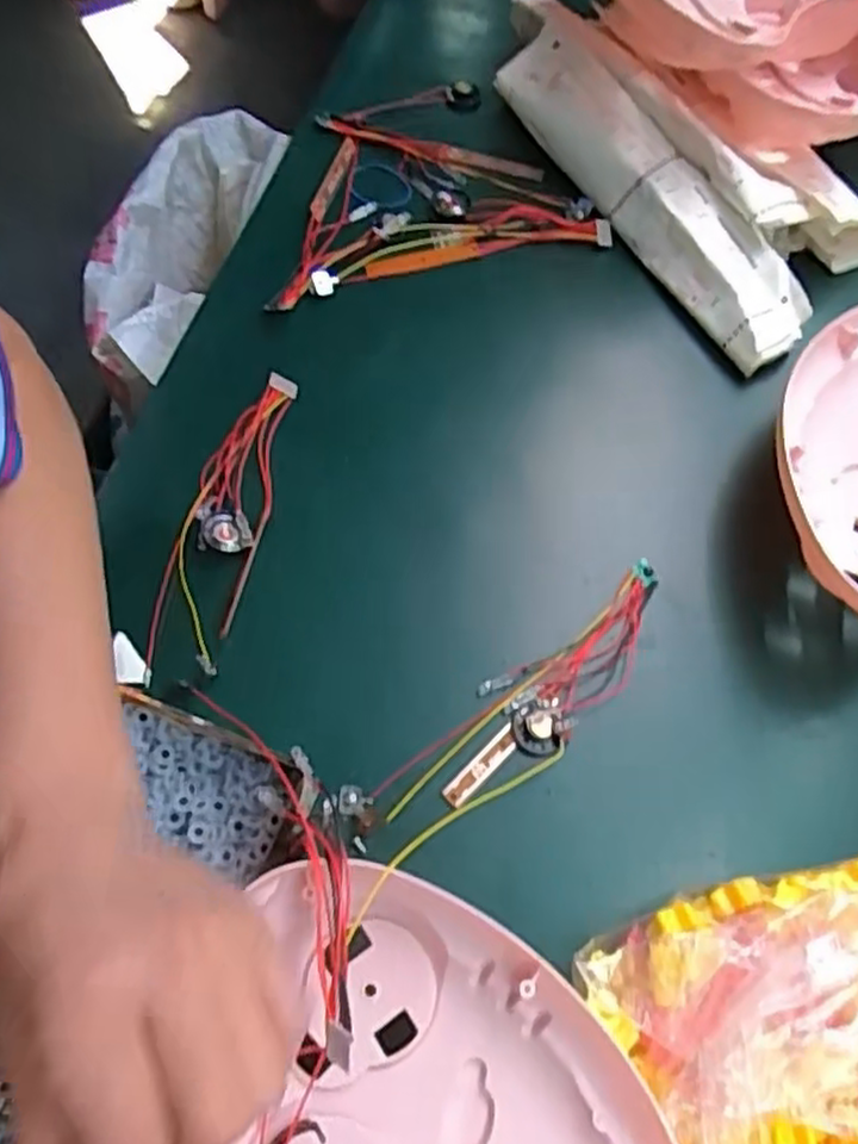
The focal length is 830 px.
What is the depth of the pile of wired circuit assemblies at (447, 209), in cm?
59.6
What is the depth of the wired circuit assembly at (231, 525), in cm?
47.6
